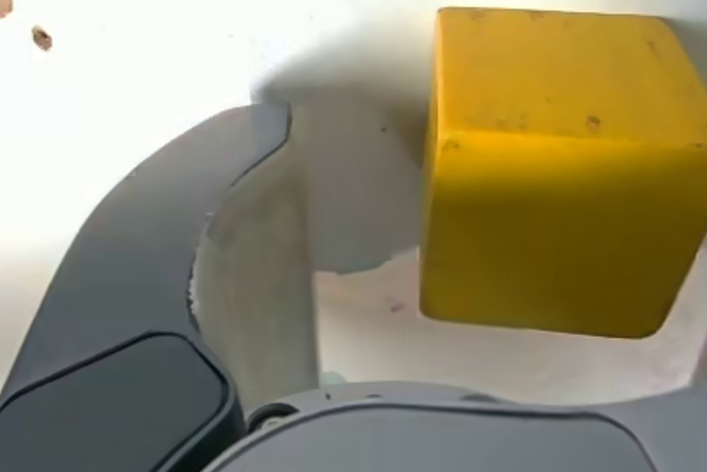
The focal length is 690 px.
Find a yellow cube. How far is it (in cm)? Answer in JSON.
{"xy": [568, 178], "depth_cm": 9.2}
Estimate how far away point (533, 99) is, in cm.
9.7
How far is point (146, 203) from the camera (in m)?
0.093
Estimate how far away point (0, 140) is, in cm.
16.1
